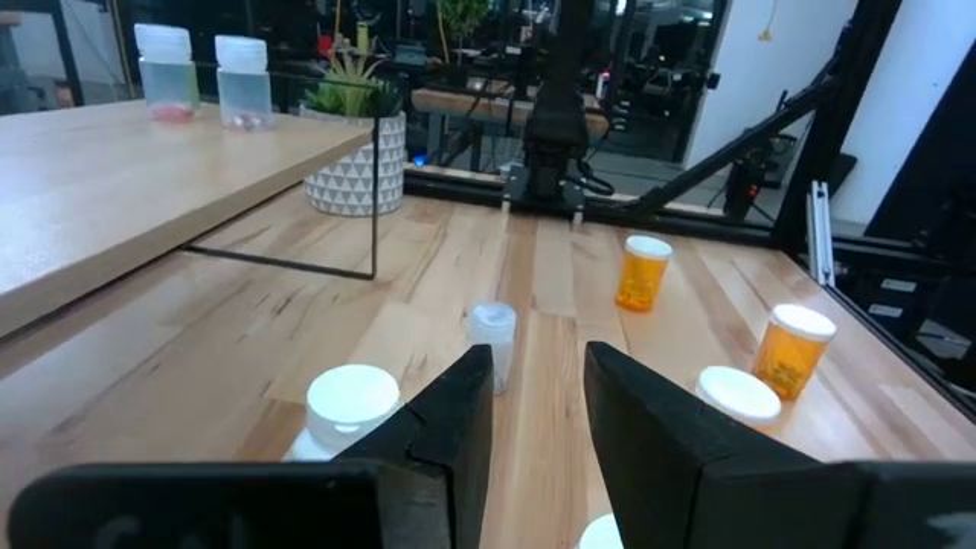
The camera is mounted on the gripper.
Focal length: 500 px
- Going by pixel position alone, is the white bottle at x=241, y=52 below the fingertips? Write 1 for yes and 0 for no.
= 0
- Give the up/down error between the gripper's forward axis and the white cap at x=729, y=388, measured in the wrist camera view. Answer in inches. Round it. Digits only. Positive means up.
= -4
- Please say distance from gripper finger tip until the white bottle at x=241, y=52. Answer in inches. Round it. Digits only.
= 13
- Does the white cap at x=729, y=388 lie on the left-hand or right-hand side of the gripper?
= right
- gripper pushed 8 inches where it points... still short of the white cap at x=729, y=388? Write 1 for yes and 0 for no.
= 0
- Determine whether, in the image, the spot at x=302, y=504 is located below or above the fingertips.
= below
